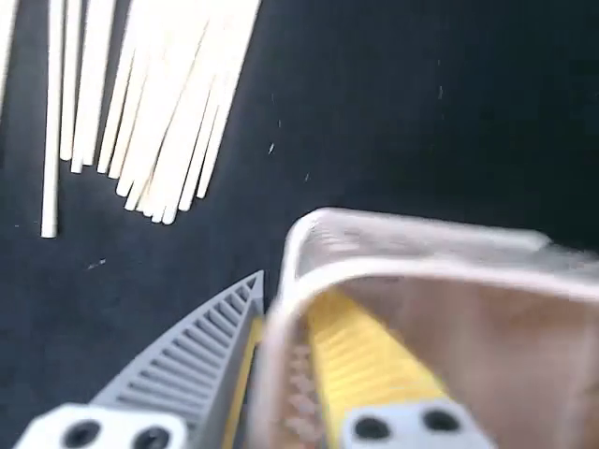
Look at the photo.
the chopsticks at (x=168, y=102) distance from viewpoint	22.7 cm
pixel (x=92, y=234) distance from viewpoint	23.5 cm
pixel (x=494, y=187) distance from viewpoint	23.2 cm
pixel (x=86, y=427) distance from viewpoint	7.4 cm
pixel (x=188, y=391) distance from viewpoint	8.6 cm
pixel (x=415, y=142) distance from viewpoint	23.0 cm
